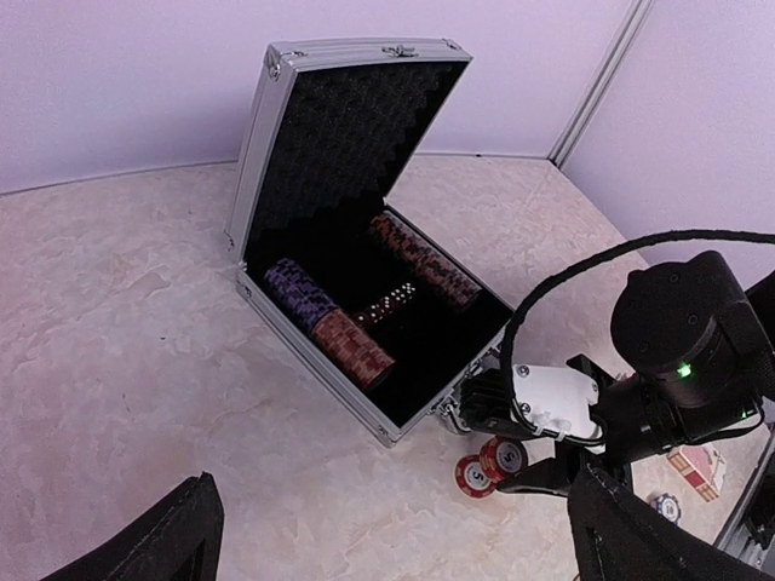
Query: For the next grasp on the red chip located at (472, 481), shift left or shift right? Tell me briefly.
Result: That's right.
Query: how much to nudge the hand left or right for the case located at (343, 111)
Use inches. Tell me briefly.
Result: Approximately 1.4 inches to the left.
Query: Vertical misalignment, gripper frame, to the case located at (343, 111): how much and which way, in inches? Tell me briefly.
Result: Looks like 2.9 inches up.
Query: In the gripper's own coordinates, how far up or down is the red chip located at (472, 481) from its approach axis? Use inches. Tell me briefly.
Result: Shift 8.0 inches down.
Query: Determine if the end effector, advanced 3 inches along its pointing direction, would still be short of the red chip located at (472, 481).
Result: Yes
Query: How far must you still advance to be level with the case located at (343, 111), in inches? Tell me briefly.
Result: I'd say 11.3 inches.
